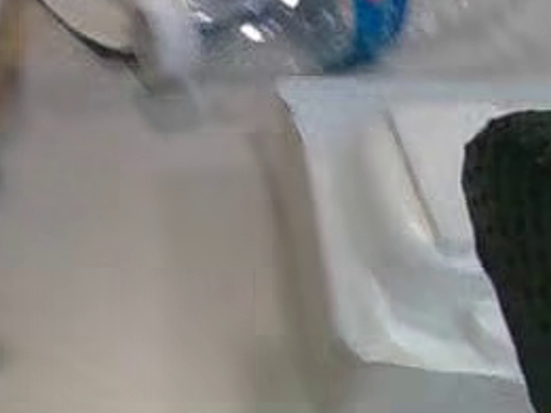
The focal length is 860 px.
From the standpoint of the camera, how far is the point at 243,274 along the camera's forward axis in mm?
230

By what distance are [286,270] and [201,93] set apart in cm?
9.4

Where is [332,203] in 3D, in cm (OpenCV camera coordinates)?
(1.3, -0.1, 20.5)

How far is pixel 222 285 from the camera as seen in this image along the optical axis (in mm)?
226

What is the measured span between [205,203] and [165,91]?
65 millimetres

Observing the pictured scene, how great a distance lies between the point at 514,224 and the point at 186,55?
20.6 cm

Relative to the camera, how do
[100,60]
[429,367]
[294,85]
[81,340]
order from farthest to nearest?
[100,60], [294,85], [81,340], [429,367]

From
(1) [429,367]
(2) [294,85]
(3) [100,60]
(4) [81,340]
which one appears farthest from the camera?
(3) [100,60]

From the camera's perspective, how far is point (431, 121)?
0.239 m

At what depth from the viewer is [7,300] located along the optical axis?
0.709ft

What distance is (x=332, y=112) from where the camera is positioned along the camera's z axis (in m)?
0.243

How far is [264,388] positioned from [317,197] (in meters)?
0.045

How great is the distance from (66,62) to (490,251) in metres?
0.243

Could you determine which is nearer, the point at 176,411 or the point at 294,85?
the point at 176,411

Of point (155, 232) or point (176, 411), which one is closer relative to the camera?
point (176, 411)

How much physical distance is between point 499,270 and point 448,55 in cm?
24.4

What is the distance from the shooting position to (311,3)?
1.015ft

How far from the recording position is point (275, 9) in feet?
1.069

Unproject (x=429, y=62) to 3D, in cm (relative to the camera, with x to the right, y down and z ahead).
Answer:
(5.6, -5.4, 32.6)

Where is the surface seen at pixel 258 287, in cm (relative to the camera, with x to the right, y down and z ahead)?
(-0.5, 2.1, 22.6)

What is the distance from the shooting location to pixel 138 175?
0.261 meters

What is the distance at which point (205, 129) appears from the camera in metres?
0.284

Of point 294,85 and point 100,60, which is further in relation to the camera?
point 100,60
